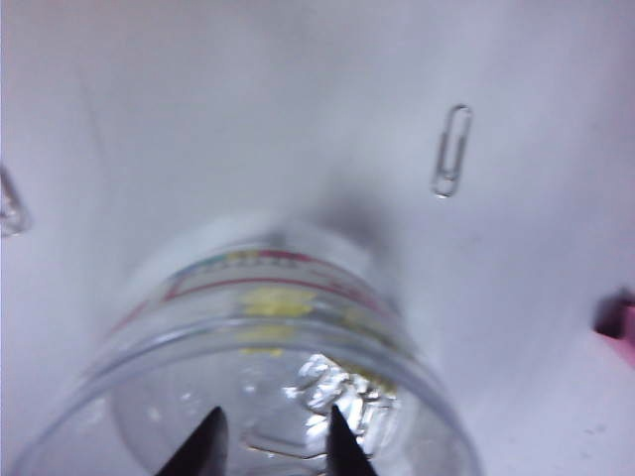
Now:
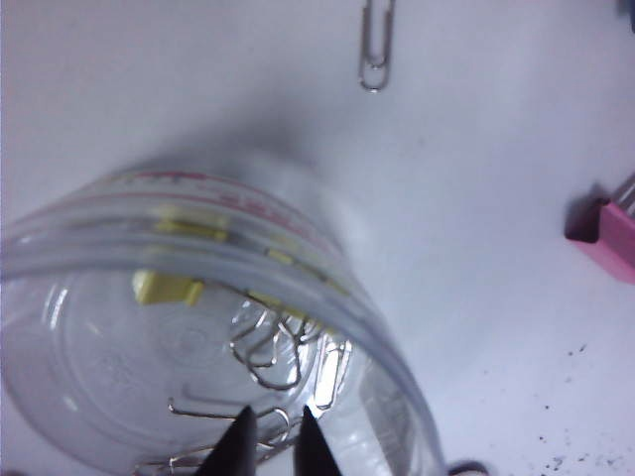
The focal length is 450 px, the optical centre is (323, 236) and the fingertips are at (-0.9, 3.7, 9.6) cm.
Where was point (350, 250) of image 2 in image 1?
[410, 326]
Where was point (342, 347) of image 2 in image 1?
[393, 406]
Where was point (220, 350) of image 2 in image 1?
[289, 397]
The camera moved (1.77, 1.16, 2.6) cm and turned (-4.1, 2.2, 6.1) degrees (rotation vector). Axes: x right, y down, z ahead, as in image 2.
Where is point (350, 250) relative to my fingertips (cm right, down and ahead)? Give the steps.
Match in image 1: (410, 326)
Lens distortion: small
With the camera's turn undone = (410, 326) rotated by (4.1, -2.2, -6.1) degrees = (399, 284)
Shift in x = 399 - 350 = 49 px
Pixels from centre = 399 - 323 = 76 px
Depth = (focal length × move right - pixels from centre × move ahead) / shift = (450 × 1.77 - 76 × 2.6) / 49 = (796.5 - 197.6) / 49 = 598.9 / 49 = 12.2 cm
Right of the camera = (x - centre x) × depth / focal length = (350 - 323) × 12.2 / 450 = 0.7 cm
Down from the camera = (y - centre y) × depth / focal length = (250 - 236) × 12.2 / 450 = 0.4 cm
Offset = (right, down, depth) - fingertips = (0.7, 0.4, 12.2) - (-0.9, 3.7, 9.6) = (1.6, -3.3, 2.6) cm
If I closed now, would that point be between the fingertips? no
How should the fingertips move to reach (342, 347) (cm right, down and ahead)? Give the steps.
Match in image 1: (393, 406)
Lens distortion: small
With the camera's turn undone = (393, 406) rotated by (4.1, -2.2, -6.1) degrees = (389, 362)
Shift in x = 389 - 342 = 47 px
Pixels from centre = 389 - 323 = 66 px
Depth = (focal length × move right - pixels from centre × move ahead) / shift = (450 × 1.77 - 66 × 2.6) / 47 = (796.5 - 171.6) / 47 = 624.9 / 47 = 13.3 cm
Right of the camera = (x - centre x) × depth / focal length = (342 - 323) × 13.3 / 450 = 0.6 cm
Down from the camera = (y - centre y) × depth / focal length = (347 - 236) × 13.3 / 450 = 3.3 cm
Offset = (right, down, depth) - fingertips = (0.6, 3.3, 13.3) - (-0.9, 3.7, 9.6) = (1.5, -0.4, 3.7) cm
If I closed now, would that point be between the fingertips? no
